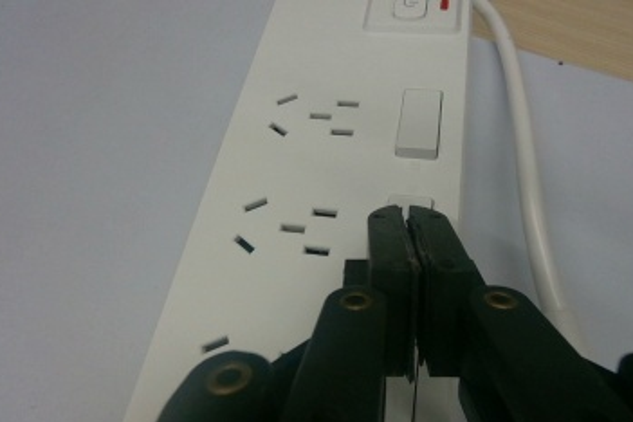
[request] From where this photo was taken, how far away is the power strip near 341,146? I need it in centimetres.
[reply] 13.3 centimetres from the camera.
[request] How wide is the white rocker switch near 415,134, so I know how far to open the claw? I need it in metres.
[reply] 0.013 metres, roughly.
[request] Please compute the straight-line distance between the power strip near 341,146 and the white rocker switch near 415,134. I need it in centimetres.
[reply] My estimate is 2.5 centimetres.
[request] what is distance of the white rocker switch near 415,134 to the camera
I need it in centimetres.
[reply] It's roughly 13.1 centimetres from the lens.
